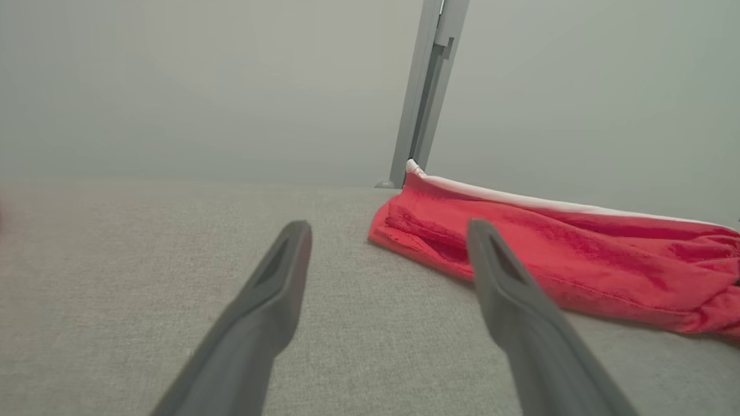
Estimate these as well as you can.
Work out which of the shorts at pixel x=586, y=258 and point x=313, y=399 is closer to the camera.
point x=313, y=399

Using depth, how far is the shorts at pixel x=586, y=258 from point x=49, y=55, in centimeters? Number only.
67.7

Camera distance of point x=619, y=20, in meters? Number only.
0.649

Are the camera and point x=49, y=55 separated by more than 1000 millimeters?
Nope

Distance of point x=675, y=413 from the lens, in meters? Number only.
0.197

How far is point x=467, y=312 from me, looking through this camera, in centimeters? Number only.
24.5

